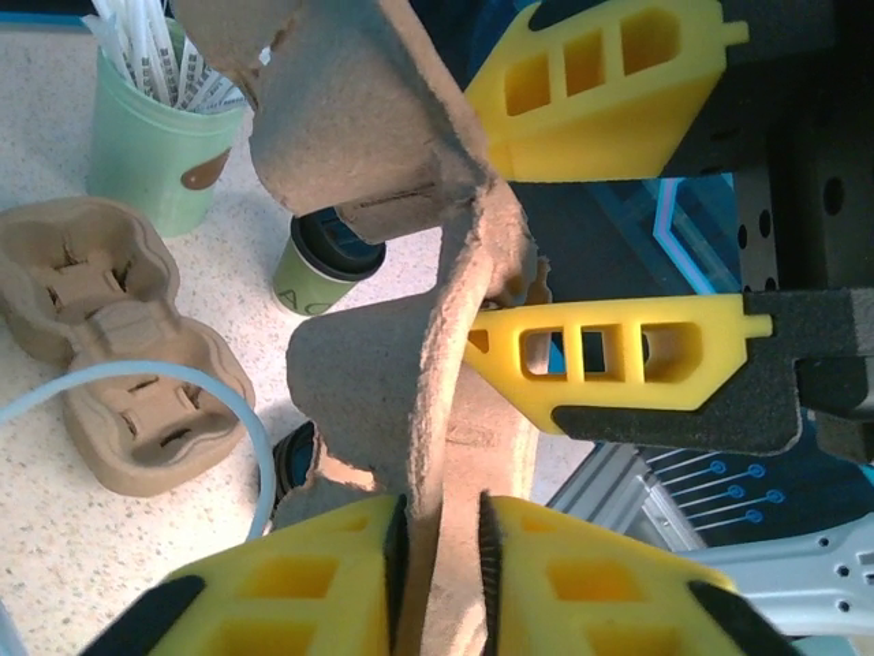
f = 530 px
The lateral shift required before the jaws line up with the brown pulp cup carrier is 27.0 centimetres to the left.
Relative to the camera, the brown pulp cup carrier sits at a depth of 39.8 centimetres.
